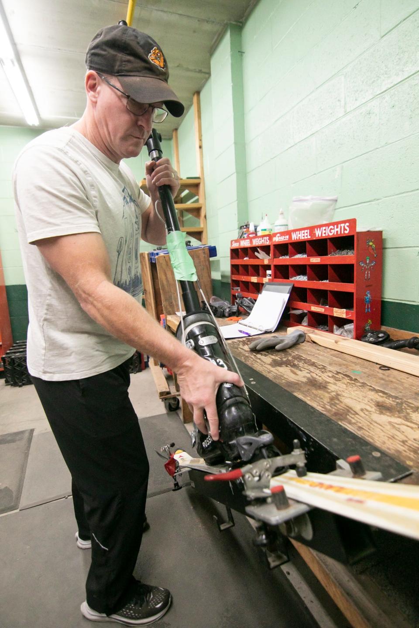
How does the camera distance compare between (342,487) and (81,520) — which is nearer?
(342,487)

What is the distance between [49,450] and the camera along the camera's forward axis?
2.05 metres

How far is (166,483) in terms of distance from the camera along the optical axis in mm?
1665

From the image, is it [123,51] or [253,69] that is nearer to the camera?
[123,51]

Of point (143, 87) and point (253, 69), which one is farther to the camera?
point (253, 69)

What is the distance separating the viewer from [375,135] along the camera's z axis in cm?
136

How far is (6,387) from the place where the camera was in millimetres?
3314

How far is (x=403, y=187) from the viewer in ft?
4.19

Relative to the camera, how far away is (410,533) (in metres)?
0.28

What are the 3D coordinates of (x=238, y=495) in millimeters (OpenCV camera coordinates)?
(64, 403, 696)

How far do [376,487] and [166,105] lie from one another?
3.26ft

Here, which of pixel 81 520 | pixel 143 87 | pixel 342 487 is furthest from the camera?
pixel 81 520

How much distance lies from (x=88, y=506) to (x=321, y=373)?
2.63 ft

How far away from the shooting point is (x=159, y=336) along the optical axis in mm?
667

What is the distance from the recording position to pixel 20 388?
3273 mm

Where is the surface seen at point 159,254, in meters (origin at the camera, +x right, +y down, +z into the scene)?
(-0.40, -0.46, 2.46)

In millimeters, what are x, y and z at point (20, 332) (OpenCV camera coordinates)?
(-2533, 248, 4188)

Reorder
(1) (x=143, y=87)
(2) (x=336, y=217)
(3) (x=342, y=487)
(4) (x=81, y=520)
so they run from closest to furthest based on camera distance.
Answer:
(3) (x=342, y=487) < (1) (x=143, y=87) < (4) (x=81, y=520) < (2) (x=336, y=217)

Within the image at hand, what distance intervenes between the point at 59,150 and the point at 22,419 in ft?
8.15

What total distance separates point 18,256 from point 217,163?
9.61 ft

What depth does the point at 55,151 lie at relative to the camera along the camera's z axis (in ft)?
2.32

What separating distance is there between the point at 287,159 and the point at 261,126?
1.51 ft

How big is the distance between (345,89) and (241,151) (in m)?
1.12
